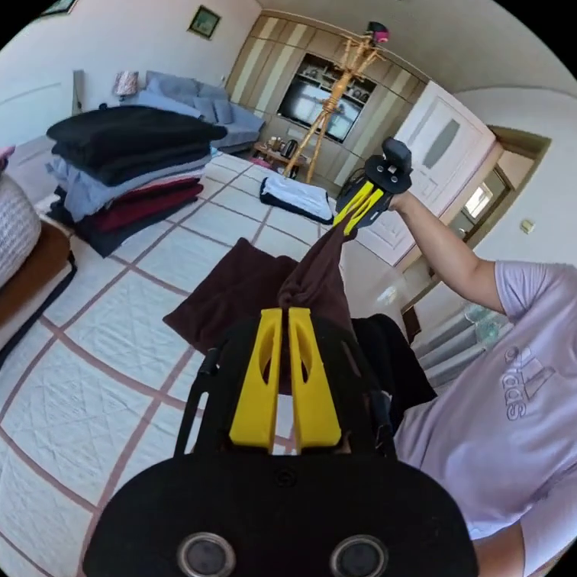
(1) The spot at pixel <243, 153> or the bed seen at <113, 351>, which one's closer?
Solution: The bed seen at <113, 351>.
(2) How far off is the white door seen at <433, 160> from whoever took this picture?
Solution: Around 166.6 cm.
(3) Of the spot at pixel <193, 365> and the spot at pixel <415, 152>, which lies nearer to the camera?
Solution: The spot at pixel <193, 365>.
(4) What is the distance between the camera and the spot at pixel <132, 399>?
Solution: Around 20.4 cm.
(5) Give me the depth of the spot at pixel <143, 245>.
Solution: Around 38.7 cm.
